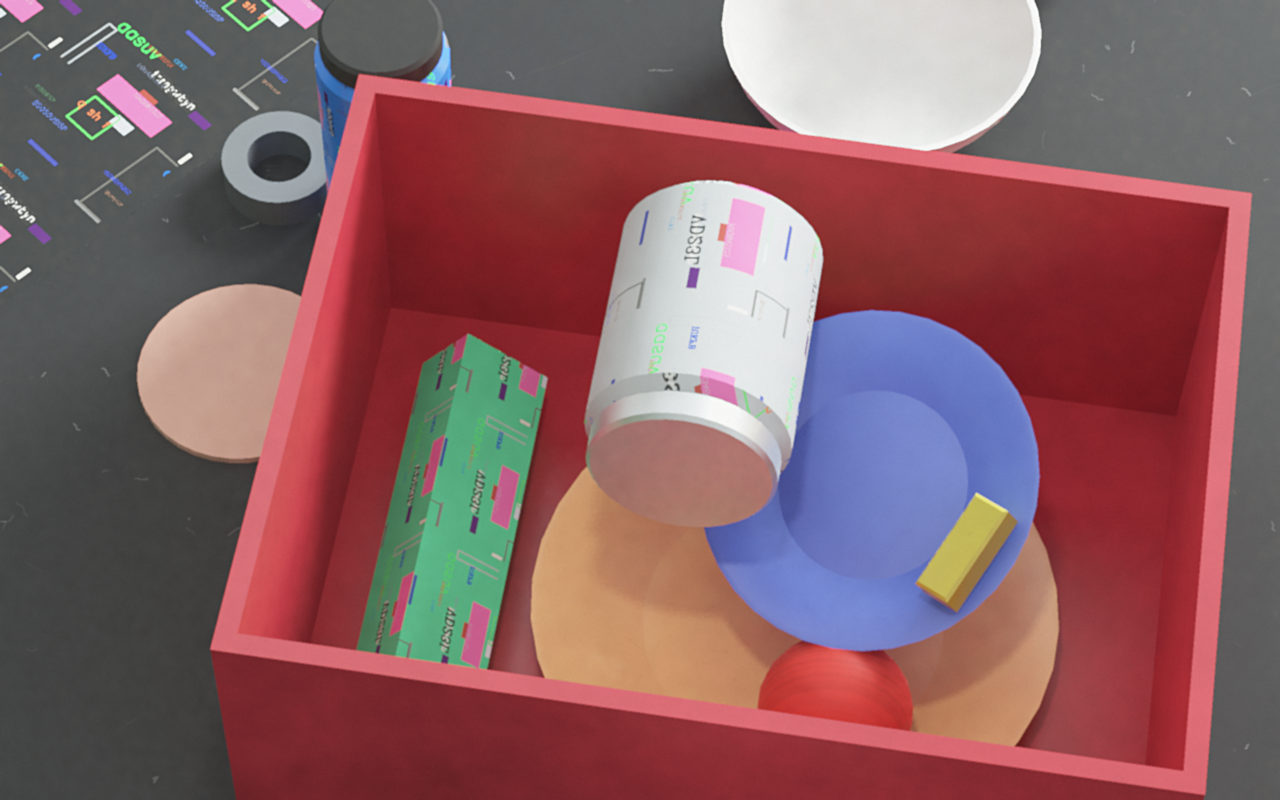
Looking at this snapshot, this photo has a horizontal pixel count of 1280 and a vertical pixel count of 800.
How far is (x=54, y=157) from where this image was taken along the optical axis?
2.61 metres

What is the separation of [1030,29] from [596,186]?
0.28m

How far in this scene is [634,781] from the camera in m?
1.46

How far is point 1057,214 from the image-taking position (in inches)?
62.19

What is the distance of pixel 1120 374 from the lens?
1.67 metres

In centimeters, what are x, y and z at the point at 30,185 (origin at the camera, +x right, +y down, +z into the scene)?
(-44.6, -15.7, 259.7)

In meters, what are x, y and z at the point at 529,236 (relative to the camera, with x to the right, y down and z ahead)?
(-0.052, -0.076, 1.656)

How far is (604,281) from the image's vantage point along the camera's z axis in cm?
167.7

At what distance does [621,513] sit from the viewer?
5.395ft

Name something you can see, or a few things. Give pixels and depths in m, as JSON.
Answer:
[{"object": "bowl", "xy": [884, 66], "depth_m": 1.810}, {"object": "box", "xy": [454, 508], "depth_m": 1.601}]

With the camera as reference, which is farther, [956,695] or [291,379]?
[956,695]

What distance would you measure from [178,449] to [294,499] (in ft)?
0.57

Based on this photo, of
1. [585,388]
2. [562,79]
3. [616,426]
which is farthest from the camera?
[562,79]

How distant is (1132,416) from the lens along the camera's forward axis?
169.5 centimetres

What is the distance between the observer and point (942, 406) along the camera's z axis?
1.56 metres

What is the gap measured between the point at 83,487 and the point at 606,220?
27.7cm

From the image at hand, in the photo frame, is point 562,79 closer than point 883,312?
No

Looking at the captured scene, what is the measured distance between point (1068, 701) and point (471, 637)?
273mm
